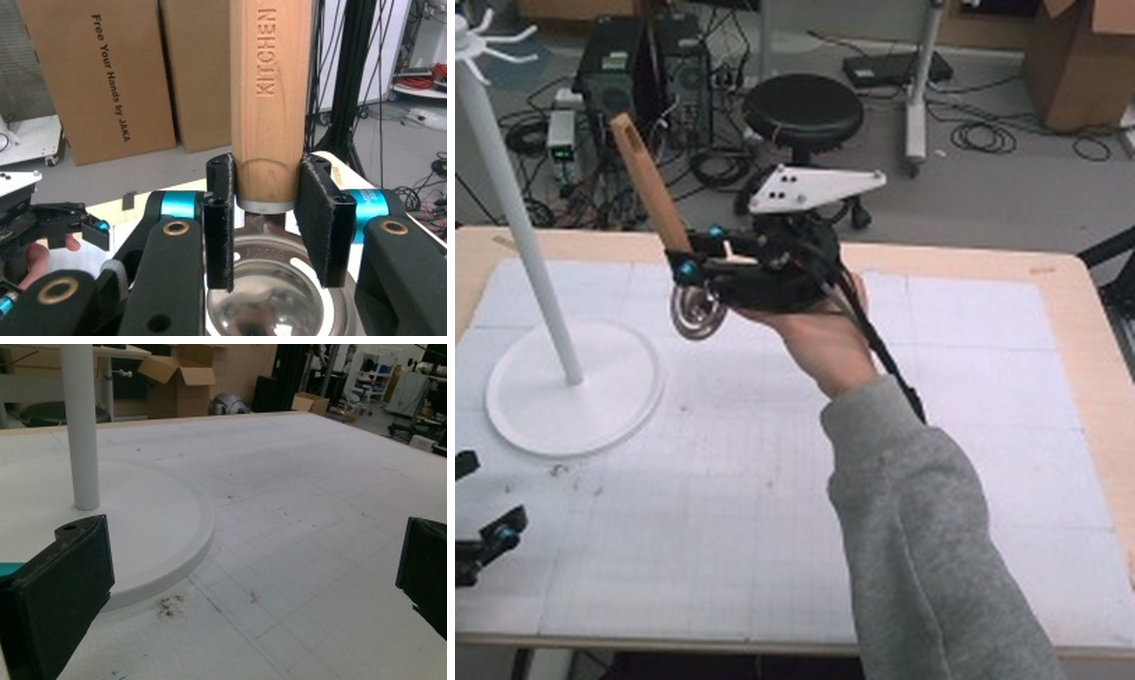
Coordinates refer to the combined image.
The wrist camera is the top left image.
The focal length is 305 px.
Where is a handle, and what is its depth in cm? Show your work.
Location: (267, 84)
Opposite edges: (230, 107), (304, 107)
Size in the image = 304 - 230 = 74 px
Actual size: about 2.4 cm
Distance = focal length * actual size / size in the image = 305 * 2.4 / 74 = 9.9 cm
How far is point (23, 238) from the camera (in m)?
0.324
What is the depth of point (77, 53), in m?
1.568
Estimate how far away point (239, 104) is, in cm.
9.8
